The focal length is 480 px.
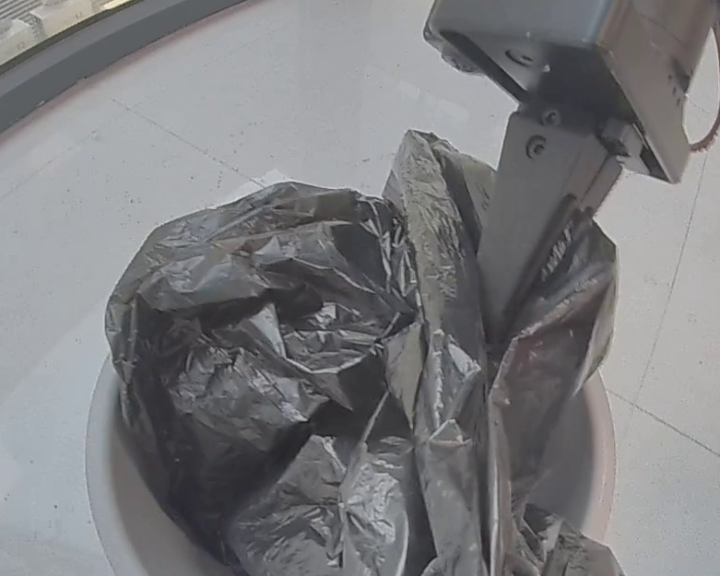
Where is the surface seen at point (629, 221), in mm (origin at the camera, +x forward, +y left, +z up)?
(596, -370, 97)

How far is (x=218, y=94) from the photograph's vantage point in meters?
0.712

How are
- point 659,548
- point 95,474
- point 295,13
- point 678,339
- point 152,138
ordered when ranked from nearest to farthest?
point 95,474, point 659,548, point 678,339, point 152,138, point 295,13

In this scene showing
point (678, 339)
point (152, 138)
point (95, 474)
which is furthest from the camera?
point (152, 138)

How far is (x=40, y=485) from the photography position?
391mm

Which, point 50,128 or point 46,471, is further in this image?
point 50,128

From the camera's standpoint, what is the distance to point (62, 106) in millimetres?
696

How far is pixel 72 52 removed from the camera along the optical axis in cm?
70.3

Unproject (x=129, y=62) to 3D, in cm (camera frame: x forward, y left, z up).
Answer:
(76.5, 40.3, 38.0)

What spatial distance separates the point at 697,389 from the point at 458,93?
0.574m

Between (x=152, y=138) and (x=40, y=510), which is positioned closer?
(x=40, y=510)

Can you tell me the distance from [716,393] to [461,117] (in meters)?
0.533

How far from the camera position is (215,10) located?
862 mm

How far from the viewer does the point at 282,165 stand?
2.054ft

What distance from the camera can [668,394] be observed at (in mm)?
446

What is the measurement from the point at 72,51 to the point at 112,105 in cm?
13.9

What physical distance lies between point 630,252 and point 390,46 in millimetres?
556

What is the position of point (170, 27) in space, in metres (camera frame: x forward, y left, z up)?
(0.811, 0.358, 0.467)

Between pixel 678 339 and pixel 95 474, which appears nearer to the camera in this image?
pixel 95 474

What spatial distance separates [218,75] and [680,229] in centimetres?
75.2

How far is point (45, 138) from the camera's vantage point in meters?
0.654

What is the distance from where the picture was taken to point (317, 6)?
0.902 meters

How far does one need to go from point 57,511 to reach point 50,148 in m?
0.499
